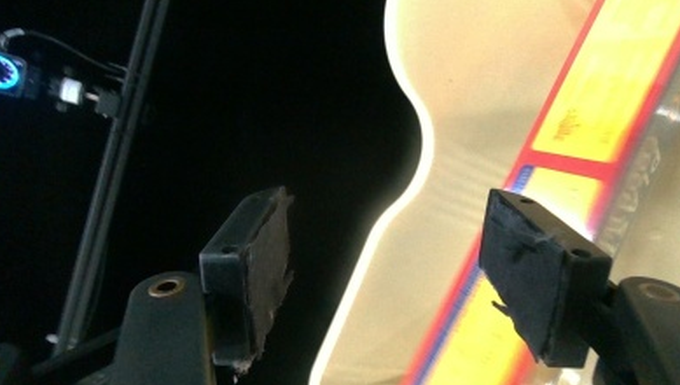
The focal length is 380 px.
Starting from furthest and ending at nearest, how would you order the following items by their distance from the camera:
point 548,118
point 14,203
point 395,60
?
point 14,203 → point 395,60 → point 548,118

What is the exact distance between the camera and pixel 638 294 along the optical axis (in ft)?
0.21

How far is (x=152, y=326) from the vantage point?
2.39 inches

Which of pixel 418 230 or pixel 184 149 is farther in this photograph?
pixel 184 149

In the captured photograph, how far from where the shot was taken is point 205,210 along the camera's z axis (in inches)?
33.71

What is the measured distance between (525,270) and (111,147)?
863mm

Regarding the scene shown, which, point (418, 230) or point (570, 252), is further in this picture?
point (418, 230)

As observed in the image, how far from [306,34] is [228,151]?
0.30 m

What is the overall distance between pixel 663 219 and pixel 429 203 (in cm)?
14.6

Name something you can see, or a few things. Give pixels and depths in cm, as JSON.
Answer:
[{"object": "yellow-and-red box", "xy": [589, 102], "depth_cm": 19.4}]

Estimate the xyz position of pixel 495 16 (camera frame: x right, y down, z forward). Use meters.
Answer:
(0.099, -0.112, 0.241)

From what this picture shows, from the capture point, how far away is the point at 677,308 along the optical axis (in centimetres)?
6.0

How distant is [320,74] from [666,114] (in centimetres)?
65.0

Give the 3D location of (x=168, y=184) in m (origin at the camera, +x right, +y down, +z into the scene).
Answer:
(-0.370, -0.017, 0.828)

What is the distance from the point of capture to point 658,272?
0.758 feet

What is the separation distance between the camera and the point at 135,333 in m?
0.06

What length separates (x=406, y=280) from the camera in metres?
0.27

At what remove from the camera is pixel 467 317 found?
0.641ft
